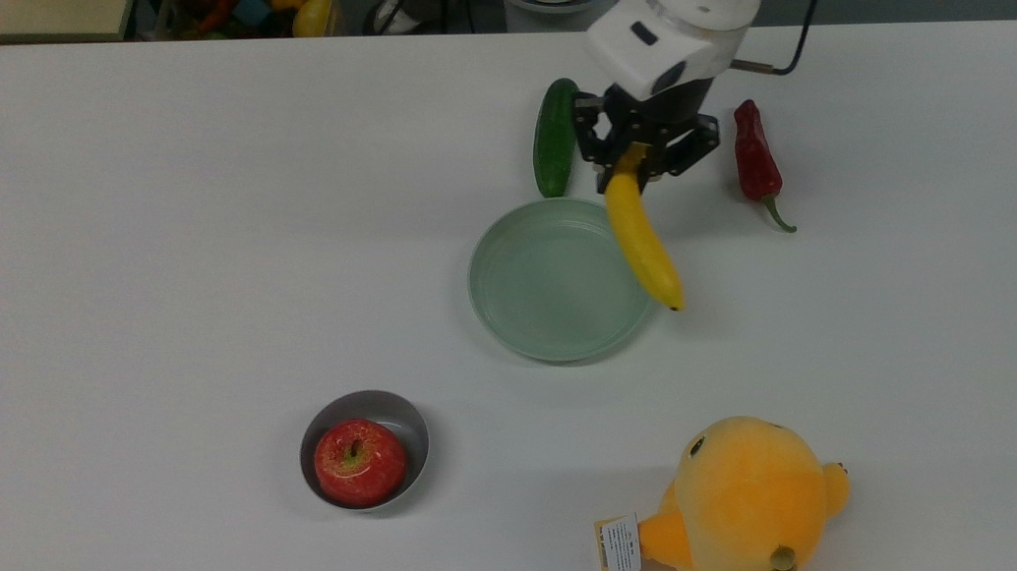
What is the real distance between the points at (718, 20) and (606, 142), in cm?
19.6
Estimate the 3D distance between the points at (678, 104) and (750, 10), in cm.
9.6
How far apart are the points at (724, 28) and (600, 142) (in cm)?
18.8
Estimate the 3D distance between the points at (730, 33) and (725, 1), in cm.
2.9
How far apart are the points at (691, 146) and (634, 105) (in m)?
0.092
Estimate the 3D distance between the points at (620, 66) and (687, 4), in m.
0.063
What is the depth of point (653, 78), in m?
0.620
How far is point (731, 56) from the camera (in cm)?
66.8
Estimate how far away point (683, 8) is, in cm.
61.6
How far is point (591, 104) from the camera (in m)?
0.737
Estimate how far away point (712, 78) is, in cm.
69.2
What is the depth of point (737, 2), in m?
0.614
